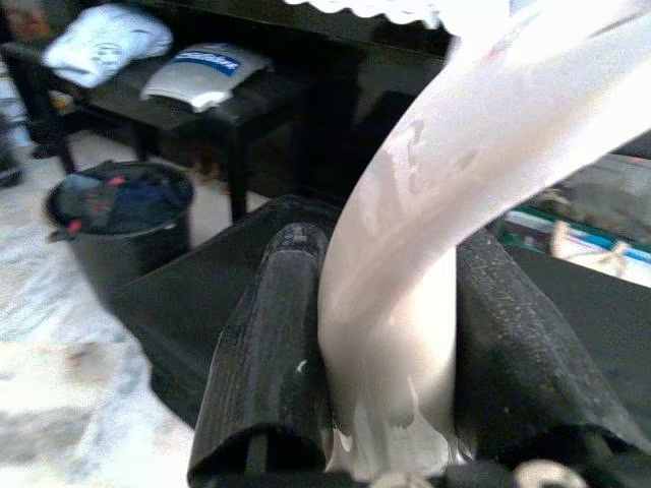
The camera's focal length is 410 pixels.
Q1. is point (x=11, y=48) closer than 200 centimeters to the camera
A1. Yes.

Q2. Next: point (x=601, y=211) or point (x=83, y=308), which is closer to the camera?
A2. Point (x=83, y=308).

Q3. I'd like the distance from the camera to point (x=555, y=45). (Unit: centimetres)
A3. 6.0 centimeters.

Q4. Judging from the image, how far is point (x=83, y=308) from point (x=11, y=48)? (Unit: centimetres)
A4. 65.1 centimeters.

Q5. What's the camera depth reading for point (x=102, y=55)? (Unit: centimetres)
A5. 85.3 centimeters.

